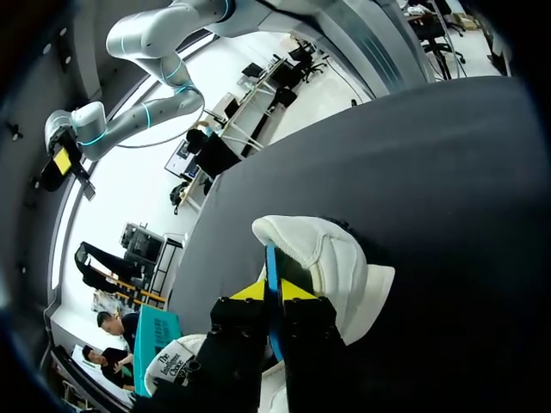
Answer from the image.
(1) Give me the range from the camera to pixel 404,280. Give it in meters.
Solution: 0.12m
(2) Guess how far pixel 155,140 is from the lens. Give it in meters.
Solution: 2.41m
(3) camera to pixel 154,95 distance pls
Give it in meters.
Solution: 2.29m
